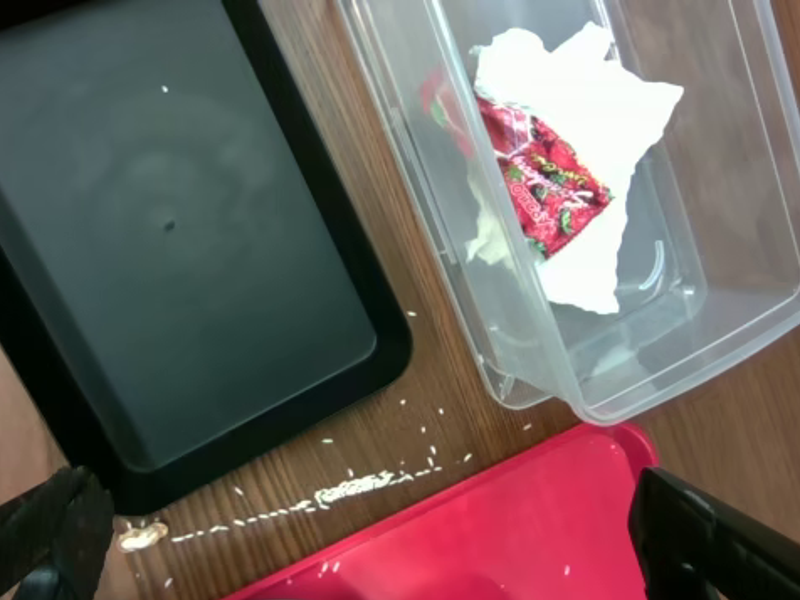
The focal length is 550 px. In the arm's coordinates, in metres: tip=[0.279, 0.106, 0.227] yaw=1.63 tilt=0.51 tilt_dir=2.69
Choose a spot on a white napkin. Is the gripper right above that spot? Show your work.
White napkin: at (607, 110)
Where the gripper would land: (261, 354)
Gap right in the image ≈ 0.207 m
Gap up in the image ≈ 0.153 m
Image right, in the arm's axes = (cos(yaw), sin(yaw)) = (cos(1.63), sin(1.63)) = (-0.059, 0.998)
Image up, in the arm's axes = (-sin(yaw), cos(yaw)) = (-0.998, -0.059)
Move = gap right × image right + gap up × image up = 0.207 × (-0.059, 0.998) + 0.153 × (-0.998, -0.059) = (-0.165, 0.198) m
Target = tip + move = (0.279, 0.106) + (-0.165, 0.198) = (0.114, 0.304) m
Distance to move = √((-0.165)² + 0.198²) = 0.258 m
Lined up (within 0.02 m)? 0.258 ≥ 0.02, so no
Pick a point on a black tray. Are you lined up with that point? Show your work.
Black tray: at (131, 199)
Where the gripper would land: (261, 354)
Gap right in the image ≈ -0.073 m
Gap up in the image ≈ 0.088 m
Image right, in the arm's axes = (cos(yaw), sin(yaw)) = (cos(1.63), sin(1.63)) = (-0.059, 0.998)
Image up, in the arm's axes = (-sin(yaw), cos(yaw)) = (-0.998, -0.059)
Move = gap right × image right + gap up × image up = -0.073 × (-0.059, 0.998) + 0.088 × (-0.998, -0.059) = (-0.084, -0.078) m
Target = tip + move = (0.279, 0.106) + (-0.084, -0.078) = (0.195, 0.028) m
Distance to move = √((-0.084)² + (-0.078)²) = 0.115 m
Lined up (within 0.02 m)? 0.115 ≥ 0.02, so no
